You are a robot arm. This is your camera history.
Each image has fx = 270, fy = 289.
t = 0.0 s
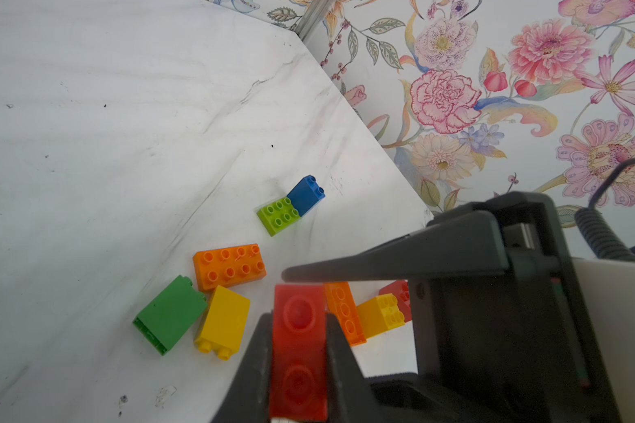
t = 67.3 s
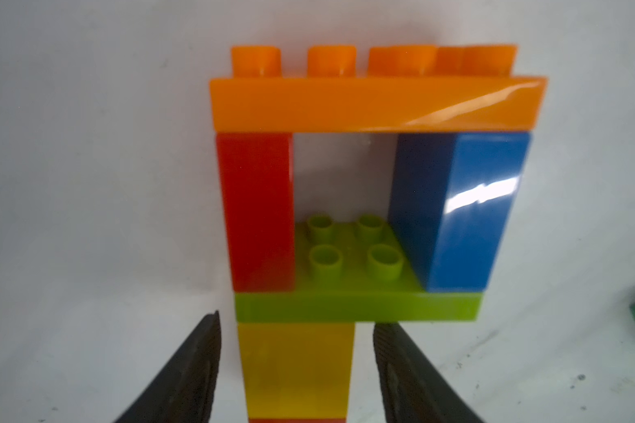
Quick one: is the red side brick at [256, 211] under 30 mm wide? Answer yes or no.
Yes.
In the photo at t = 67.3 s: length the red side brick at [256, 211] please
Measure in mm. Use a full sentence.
The longest visible dimension of the red side brick at [256, 211] is 37 mm.
